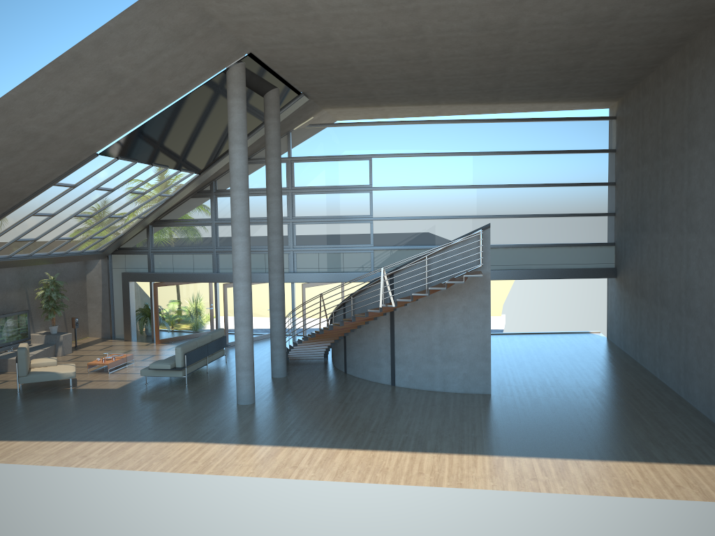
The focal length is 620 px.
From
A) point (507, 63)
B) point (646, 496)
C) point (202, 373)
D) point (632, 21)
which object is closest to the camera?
point (646, 496)

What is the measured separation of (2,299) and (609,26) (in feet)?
54.7

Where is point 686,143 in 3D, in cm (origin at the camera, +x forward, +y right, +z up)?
(1237, 658, 249)

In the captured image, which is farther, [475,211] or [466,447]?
[475,211]

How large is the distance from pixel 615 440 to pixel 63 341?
15.2 metres

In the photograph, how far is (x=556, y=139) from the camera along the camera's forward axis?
60.0 ft

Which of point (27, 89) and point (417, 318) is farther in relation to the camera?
point (417, 318)

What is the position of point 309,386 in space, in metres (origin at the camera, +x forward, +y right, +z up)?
(14.16, -1.09, -2.71)

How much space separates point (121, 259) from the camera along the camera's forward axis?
68.0 feet

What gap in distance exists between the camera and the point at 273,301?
14927 millimetres

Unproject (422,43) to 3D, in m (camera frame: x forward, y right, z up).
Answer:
(11.95, 1.26, 4.33)

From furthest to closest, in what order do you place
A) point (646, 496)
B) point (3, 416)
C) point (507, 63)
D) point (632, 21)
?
1. point (507, 63)
2. point (3, 416)
3. point (632, 21)
4. point (646, 496)

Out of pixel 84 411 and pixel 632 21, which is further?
pixel 84 411

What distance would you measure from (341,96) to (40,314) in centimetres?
1133

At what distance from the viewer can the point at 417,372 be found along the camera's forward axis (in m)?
13.7

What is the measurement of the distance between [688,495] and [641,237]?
8.86m

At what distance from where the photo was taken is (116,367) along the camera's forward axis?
16.5 m

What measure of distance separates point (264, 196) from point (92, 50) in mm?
9695

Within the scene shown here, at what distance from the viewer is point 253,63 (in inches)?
499

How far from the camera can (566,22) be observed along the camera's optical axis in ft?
35.7

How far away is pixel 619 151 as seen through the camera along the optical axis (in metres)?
17.8

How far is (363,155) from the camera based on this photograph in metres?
18.4

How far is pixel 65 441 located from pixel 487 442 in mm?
7213
